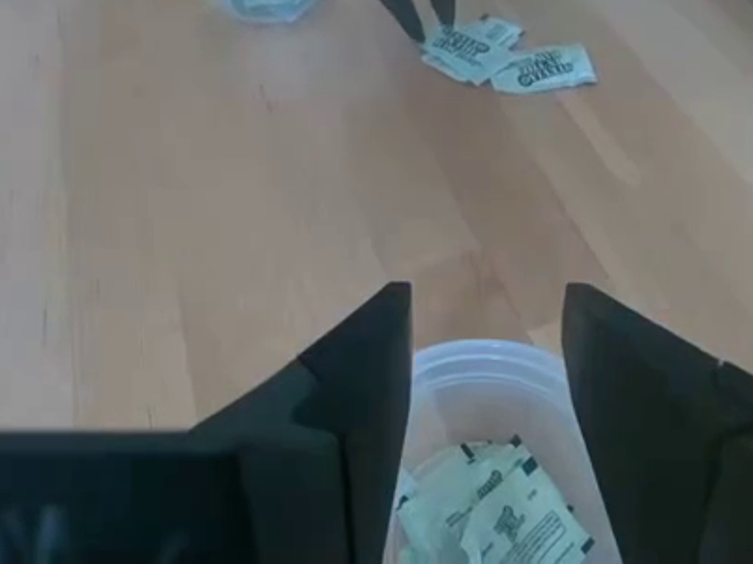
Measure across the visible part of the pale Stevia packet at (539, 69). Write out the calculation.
Physical span ≈ 6.1 cm
Endpoints: (491, 77), (591, 62)
Span in pixels = √((591 − 491)² + (77 − 62)²) = 101 px
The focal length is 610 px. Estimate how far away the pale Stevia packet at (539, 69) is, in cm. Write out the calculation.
Depth = focal length × physical span / span in pixels = 610 × 6.1 / 101 = 36.8 cm
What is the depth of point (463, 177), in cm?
31.3
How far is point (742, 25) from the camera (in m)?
0.376
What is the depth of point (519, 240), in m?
0.290
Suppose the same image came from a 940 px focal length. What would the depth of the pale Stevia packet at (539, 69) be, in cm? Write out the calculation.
Depth = focal length × physical span / span in pixels = 940 × 6.1 / 101 = 56.8 cm
